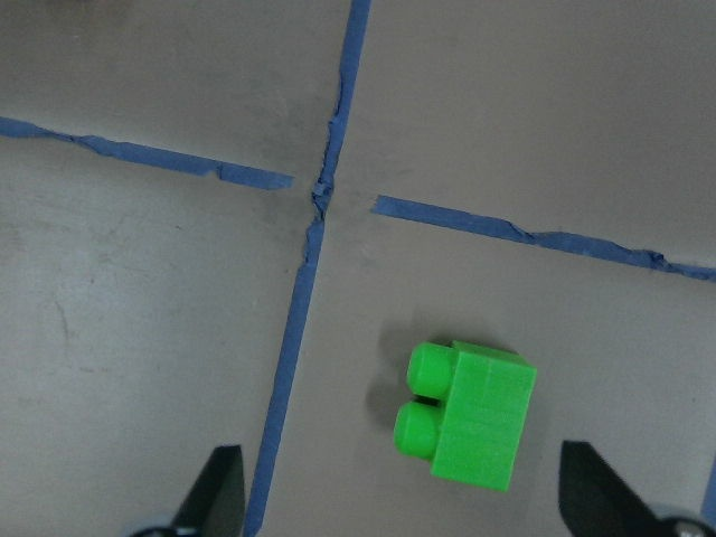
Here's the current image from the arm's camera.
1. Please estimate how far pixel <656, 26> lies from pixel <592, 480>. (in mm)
244 mm
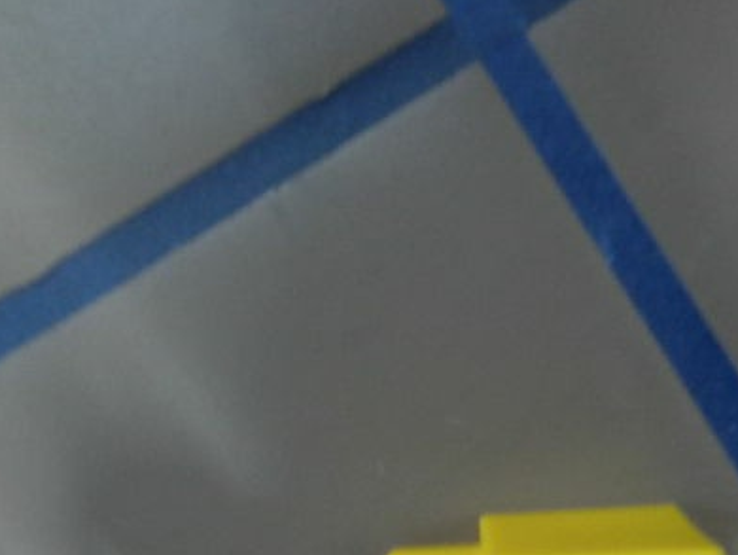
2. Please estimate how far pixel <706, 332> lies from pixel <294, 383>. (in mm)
79 mm
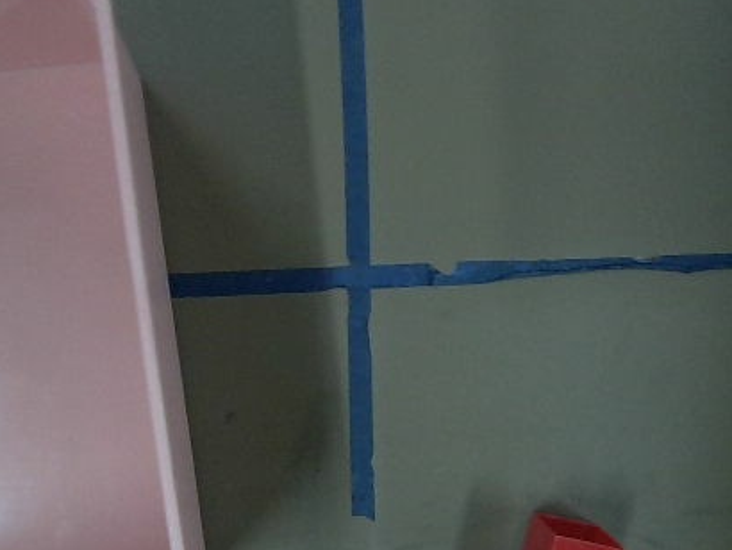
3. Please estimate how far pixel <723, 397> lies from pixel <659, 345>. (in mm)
39 mm
